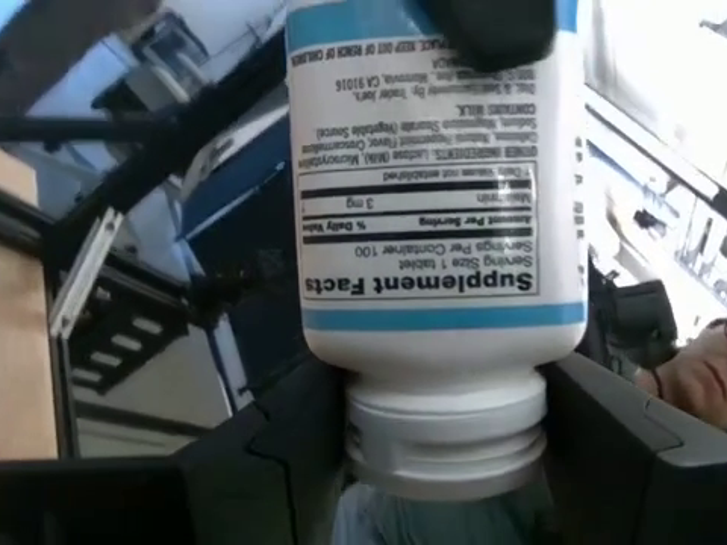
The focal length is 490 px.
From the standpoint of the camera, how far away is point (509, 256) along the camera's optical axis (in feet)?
0.253

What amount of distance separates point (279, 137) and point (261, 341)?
3.783 ft

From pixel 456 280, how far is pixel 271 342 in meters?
2.456

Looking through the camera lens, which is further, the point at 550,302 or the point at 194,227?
the point at 194,227

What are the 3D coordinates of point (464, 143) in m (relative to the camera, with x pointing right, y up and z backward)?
(0.016, 0.021, -0.077)

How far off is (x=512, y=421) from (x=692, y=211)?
12.259 feet

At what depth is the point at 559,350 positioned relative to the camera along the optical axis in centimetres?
7.9

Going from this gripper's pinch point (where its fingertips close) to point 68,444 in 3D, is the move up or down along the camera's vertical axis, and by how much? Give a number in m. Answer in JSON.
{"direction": "down", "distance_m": 0.141}

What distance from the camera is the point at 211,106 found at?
546 mm

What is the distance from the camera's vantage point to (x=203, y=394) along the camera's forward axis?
2164 millimetres

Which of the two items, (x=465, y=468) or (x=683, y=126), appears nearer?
(x=465, y=468)

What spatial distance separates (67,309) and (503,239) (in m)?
0.589

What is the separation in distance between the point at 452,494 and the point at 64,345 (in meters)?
0.574

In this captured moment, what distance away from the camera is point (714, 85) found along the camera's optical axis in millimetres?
2550

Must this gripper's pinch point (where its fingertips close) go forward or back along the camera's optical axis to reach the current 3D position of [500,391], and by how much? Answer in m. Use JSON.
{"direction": "back", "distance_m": 0.029}

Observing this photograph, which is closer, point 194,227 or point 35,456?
point 35,456

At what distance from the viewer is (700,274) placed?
3.272 m

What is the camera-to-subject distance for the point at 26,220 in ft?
1.943

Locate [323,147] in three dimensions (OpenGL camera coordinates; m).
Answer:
(-0.006, 0.020, -0.081)

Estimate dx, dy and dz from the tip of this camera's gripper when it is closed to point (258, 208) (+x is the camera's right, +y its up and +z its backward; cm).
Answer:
(-59.5, 37.7, -265.3)

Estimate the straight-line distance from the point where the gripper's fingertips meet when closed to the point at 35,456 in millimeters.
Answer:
463

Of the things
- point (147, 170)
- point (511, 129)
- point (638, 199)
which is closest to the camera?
point (511, 129)

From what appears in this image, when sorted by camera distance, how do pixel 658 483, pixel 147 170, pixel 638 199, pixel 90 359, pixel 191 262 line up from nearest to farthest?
pixel 658 483, pixel 147 170, pixel 90 359, pixel 191 262, pixel 638 199

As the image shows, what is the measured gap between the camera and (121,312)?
69.7cm

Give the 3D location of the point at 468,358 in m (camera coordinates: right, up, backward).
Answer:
(0.017, -0.014, -0.077)

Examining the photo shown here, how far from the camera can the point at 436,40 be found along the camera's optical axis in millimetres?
77

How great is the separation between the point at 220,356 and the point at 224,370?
0.080 metres
